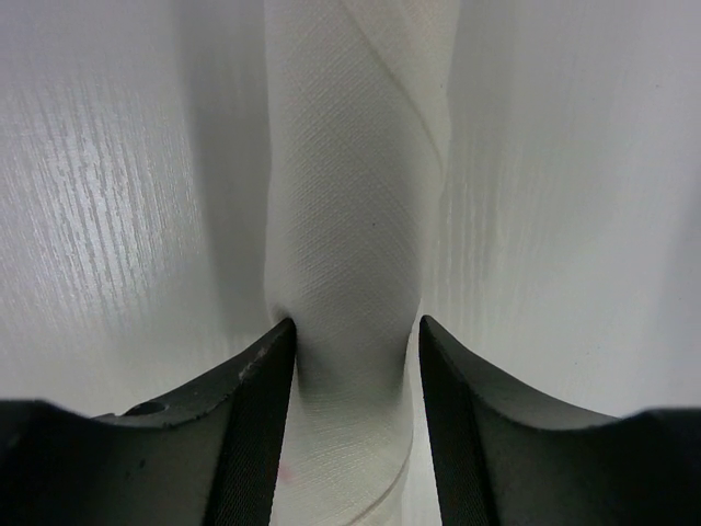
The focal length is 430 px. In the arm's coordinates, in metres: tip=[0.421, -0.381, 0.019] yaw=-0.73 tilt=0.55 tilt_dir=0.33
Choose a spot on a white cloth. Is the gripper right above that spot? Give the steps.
White cloth: at (358, 68)
Going straight down, the gripper lands at: (351, 318)
Gap right in the picture ≈ -0.002 m
Gap up in the picture ≈ 0.079 m
Picture right, in the arm's axes = (cos(yaw), sin(yaw)) = (cos(-0.73), sin(-0.73)) = (0.745, -0.667)
Picture up, in the arm's axes = (-sin(yaw), cos(yaw)) = (0.667, 0.745)
Move = gap right × picture right + gap up × picture up = -0.002 × (0.745, -0.667) + 0.079 × (0.667, 0.745) = (0.051, 0.060) m
Target = tip + move = (0.421, -0.381) + (0.051, 0.060) = (0.472, -0.321) m
Length of the move = √(0.051² + 0.060²) = 0.079 m
Lined up (within 0.02 m)? 0.079 ≥ 0.02, so no
